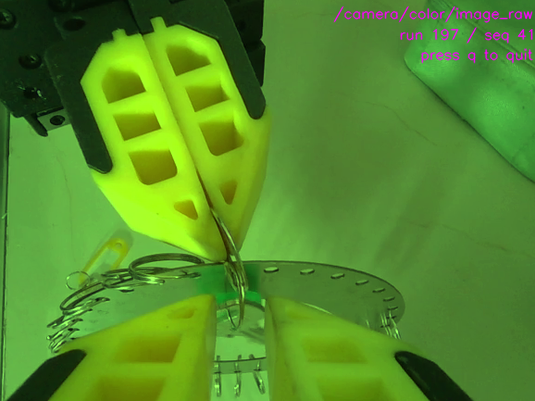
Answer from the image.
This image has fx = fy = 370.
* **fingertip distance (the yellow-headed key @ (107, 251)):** 0.236 meters.
